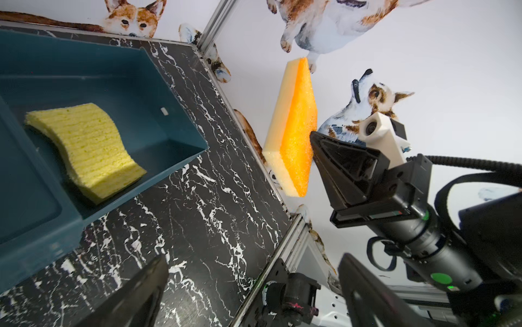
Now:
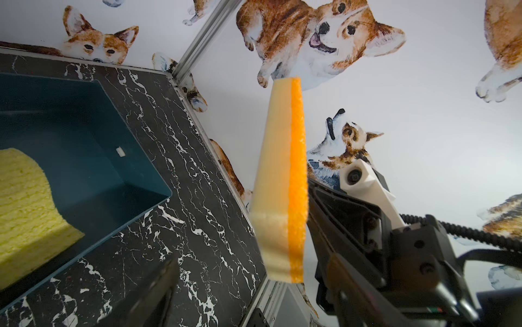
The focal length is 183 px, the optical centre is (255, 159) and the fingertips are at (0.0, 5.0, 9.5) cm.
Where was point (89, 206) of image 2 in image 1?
[145, 155]
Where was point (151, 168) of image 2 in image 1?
[190, 125]
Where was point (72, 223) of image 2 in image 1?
[137, 162]
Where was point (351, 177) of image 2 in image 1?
[369, 129]
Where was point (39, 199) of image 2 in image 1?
[114, 142]
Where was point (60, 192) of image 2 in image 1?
[124, 141]
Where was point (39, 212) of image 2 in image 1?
[115, 151]
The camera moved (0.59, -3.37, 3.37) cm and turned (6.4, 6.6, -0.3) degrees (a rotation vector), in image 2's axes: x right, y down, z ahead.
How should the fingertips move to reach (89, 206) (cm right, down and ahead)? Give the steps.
Match in image 1: (145, 155)
Lens distortion: small, but non-square pixels can throw off triangulation
Depth ≈ 23.4 cm
Right of the camera ≈ -21.2 cm
Down from the camera ≈ 5.7 cm
Offset = (right, down, depth) − fingertips = (-21.2, 5.7, 23.4) − (0.0, 5.0, 9.5) = (-21.2, 0.7, 13.9) cm
If I closed now, would that point be between the fingertips? no
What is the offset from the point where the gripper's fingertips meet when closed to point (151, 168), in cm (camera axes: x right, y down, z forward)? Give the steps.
Match in image 1: (190, 125)
Lens distortion: small, but non-square pixels can throw off triangulation
Depth ≈ 26.2 cm
Right of the camera = (x − centre x) × depth ÷ focal length = (151 − 255) × 26.2 ÷ 183 = -14.9 cm
Down from the camera = (y − centre y) × depth ÷ focal length = (168 − 159) × 26.2 ÷ 183 = 1.3 cm
Offset = (right, down, depth) − fingertips = (-14.9, 1.3, 26.2) − (0.0, 5.0, 9.5) = (-14.9, -3.7, 16.7) cm
If I closed now, would that point be between the fingertips? no
